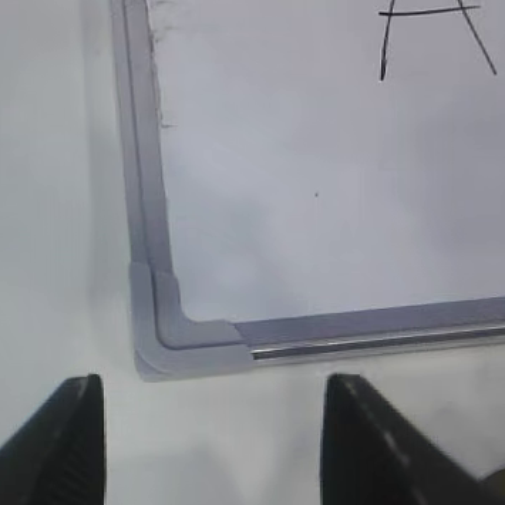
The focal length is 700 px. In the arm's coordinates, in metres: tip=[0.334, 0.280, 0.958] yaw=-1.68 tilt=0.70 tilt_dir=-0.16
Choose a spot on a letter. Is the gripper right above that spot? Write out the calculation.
Letter: at (430, 3)
Where the gripper would land: (188, 458)
Offset right in the image: about 0.114 m
Offset up in the image: about 0.213 m
Image right, in the arm's axes = (cos(yaw), sin(yaw)) = (cos(-1.68), sin(-1.68)) = (-0.109, -0.994)
Image up, in the arm's axes = (-sin(yaw), cos(yaw)) = (0.994, -0.109)
Move = offset right * image right + offset up * image up = 0.114 * (-0.109, -0.994) + 0.213 * (0.994, -0.109) = (0.199, -0.137) m
New position = tip + move = (0.334, 0.280) + (0.199, -0.137) = (0.533, 0.143) m
Length of the move = sqrt(0.199^2 + (-0.137)^2) = 0.242 m
Lined up (within 0.02 m)? 0.242 >= 0.02, so no
